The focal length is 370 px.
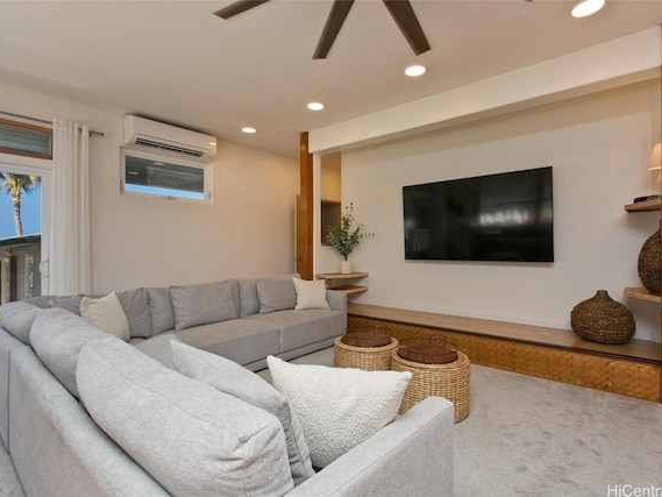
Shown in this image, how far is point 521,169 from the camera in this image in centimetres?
371

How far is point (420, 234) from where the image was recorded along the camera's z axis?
14.4ft

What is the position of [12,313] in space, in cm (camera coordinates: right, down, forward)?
(-187, 38, 216)

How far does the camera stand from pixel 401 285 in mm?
4669

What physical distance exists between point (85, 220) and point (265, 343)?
2217 mm

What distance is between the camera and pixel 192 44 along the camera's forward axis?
105 inches

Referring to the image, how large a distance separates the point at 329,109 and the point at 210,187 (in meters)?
1.99

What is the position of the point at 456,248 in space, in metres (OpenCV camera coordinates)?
(1.39, 0.00, 4.10)

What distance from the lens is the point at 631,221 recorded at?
316 centimetres

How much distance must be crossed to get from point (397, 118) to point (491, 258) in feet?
5.78

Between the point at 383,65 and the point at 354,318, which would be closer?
the point at 383,65

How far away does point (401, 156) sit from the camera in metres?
4.64

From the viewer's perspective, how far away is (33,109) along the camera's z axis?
3.46m

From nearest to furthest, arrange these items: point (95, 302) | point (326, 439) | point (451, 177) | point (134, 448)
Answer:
point (134, 448), point (326, 439), point (95, 302), point (451, 177)

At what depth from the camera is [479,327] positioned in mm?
3580

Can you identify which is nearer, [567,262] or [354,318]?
[567,262]

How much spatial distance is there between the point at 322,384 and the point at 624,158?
348 centimetres

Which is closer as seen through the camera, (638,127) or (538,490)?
(538,490)

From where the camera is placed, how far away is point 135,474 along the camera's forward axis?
0.82 metres

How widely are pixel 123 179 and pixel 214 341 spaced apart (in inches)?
95.5

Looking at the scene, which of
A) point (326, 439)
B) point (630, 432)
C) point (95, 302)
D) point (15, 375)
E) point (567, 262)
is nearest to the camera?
point (326, 439)

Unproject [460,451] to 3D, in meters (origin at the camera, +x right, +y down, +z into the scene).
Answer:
(0.70, 1.10, 2.01)

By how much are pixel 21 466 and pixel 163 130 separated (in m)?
3.42
